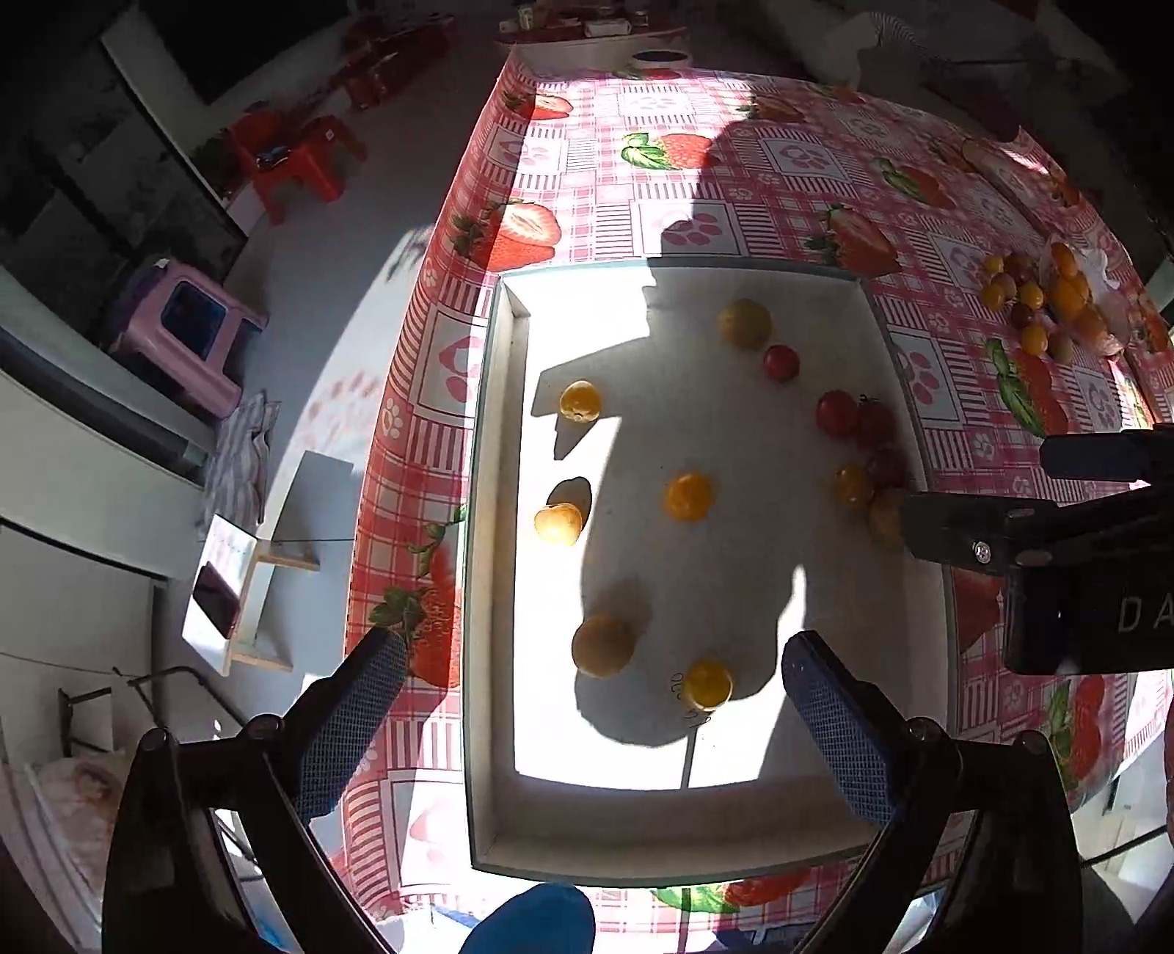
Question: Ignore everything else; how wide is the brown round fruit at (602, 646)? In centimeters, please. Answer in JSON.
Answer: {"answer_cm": 2.5}

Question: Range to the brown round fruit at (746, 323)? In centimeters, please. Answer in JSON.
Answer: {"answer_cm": 21.5}

